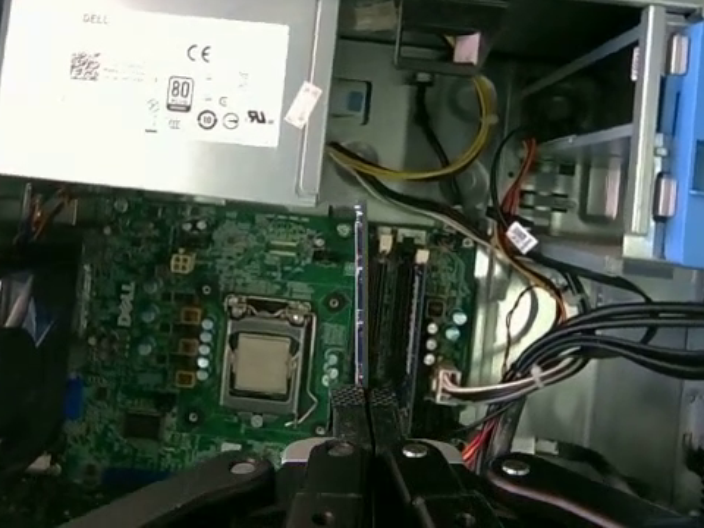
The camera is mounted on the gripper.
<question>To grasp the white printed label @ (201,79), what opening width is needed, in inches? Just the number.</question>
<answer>1.7</answer>
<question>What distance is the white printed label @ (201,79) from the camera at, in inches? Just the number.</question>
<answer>7.9</answer>
